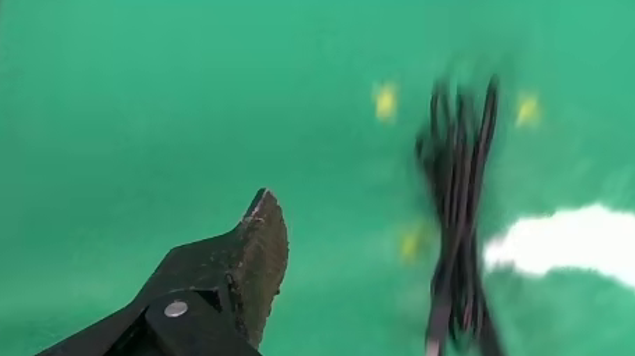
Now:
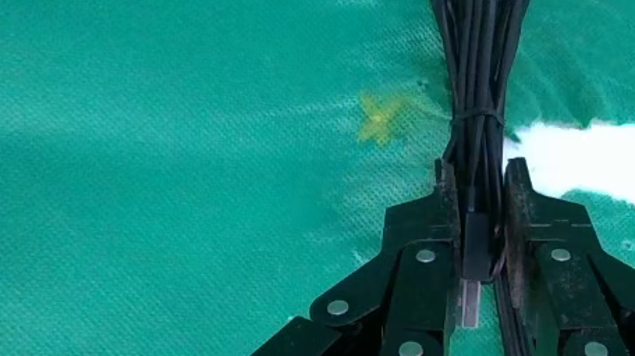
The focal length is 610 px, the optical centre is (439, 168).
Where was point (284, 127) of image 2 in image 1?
[347, 257]
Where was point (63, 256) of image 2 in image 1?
out of view
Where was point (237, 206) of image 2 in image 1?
[325, 317]
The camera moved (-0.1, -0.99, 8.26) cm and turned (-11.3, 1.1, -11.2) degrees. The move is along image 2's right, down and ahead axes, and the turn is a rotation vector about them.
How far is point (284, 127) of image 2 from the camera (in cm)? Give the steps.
Same point in image 1: (347, 257)
Lens distortion: small
Without the rotation = (347, 257) rotated by (11.3, -1.1, 11.2) degrees = (332, 116)
Parallax in x = 332 - 284 = 48 px
Pixels from centre = 332 - 439 = -107 px
Depth = (focal length * move right - pixels from centre * move ahead) / parallax = (610 * (-0.1) - (-107) * 8.26) / 48 = (-61 - (-883.82)) / 48 = 822.82 / 48 = 17.1 cm
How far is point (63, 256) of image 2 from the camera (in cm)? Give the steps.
Same point in image 1: out of view, so can't triangulate
Depth by eye ≈ 15.7 cm
